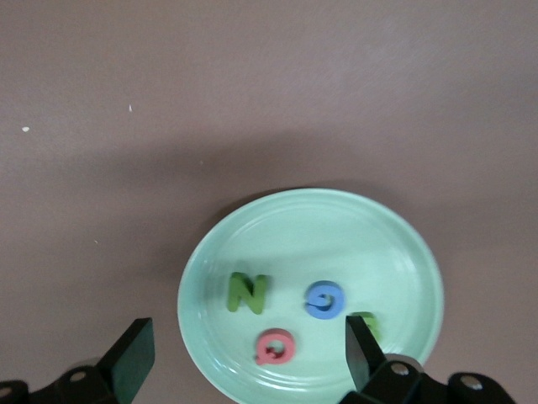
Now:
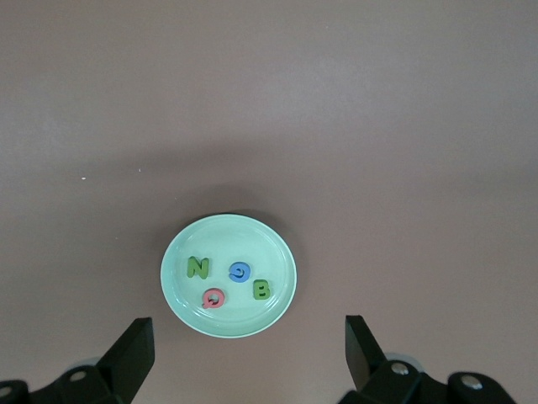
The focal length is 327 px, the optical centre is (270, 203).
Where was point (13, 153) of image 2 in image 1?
out of view
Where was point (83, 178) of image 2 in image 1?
[27, 132]
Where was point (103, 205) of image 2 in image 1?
[68, 183]
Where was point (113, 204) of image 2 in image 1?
[85, 179]
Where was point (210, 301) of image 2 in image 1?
[269, 352]
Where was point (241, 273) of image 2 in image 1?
[328, 303]
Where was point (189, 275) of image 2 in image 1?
[231, 307]
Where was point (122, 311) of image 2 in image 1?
hidden
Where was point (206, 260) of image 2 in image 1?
[261, 279]
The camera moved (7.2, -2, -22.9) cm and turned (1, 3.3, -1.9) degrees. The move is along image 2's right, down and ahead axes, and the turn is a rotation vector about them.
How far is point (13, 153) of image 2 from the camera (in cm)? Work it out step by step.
Match in image 1: out of view, so can't triangulate
Depth by eye: about 45.0 cm
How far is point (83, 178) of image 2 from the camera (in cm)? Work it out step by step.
Match in image 1: (27, 132)
Lens distortion: small
Without the rotation = (27, 132) rotated by (-1, -3.3, 1.9) degrees = (0, 126)
Shift in x = 0 - 83 = -83 px
Pixels from centre = 0 - 270 = -270 px
Depth = (focal length * move right - pixels from centre * move ahead) / shift = (327 * 7.2 - (-270) * (-22.9)) / (-83) = (2354.4 - 6183) / (-83) = -3828.6 / (-83) = 46.1 cm
